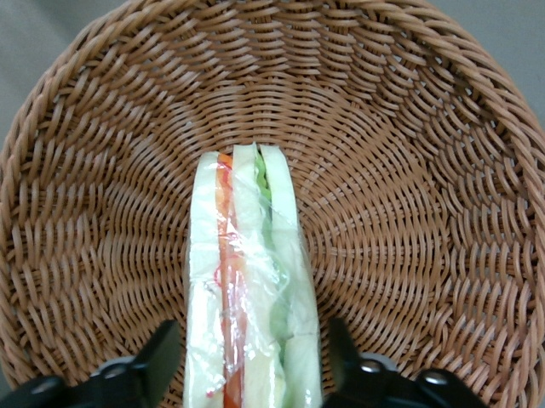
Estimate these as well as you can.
Estimate the true distance between the sandwich seen at <251, 280> and point <78, 276>.
roughly 13.9 centimeters
Find the depth of point <451, 243>.
roughly 19.7 centimeters
Estimate the camera's range to the basket weave seen at <409, 212>.
roughly 19.6 centimeters
